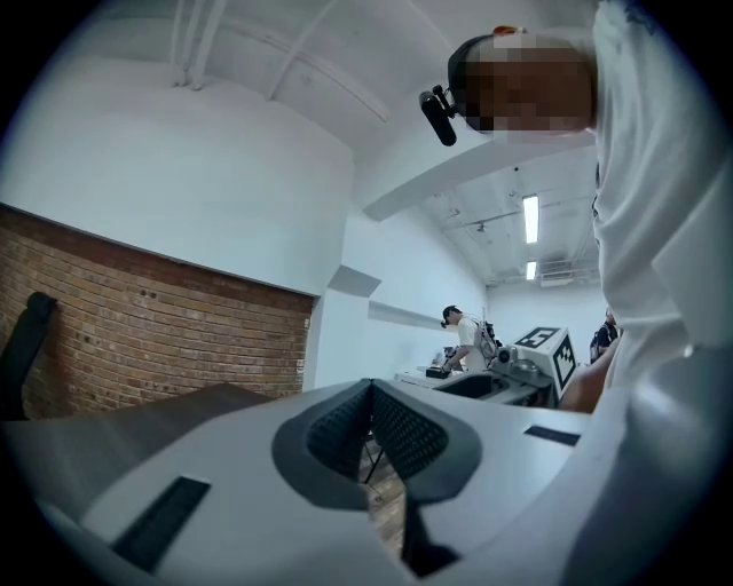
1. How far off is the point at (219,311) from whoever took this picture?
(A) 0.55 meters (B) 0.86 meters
B
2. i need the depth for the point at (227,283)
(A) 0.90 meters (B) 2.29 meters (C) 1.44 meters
A
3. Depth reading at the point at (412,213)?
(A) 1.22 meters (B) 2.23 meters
B
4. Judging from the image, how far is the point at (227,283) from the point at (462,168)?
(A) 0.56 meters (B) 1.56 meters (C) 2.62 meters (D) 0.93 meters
B
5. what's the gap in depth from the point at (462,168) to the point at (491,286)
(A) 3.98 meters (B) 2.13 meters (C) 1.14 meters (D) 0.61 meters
A
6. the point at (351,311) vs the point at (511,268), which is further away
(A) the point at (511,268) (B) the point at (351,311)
A
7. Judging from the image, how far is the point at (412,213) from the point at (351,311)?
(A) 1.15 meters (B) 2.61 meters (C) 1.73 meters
C
